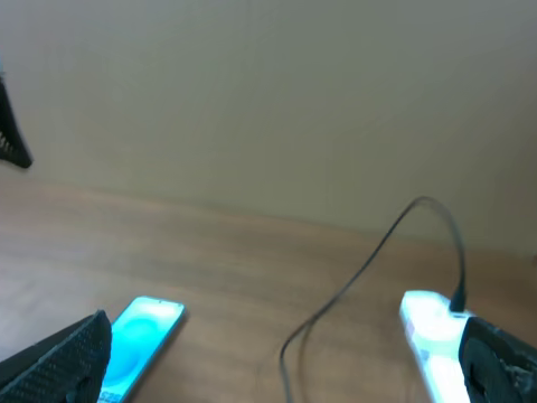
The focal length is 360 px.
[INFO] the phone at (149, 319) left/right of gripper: Left
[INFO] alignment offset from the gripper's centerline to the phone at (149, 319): Left: 15.9 cm and down: 22.6 cm
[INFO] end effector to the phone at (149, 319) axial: 24.9 cm
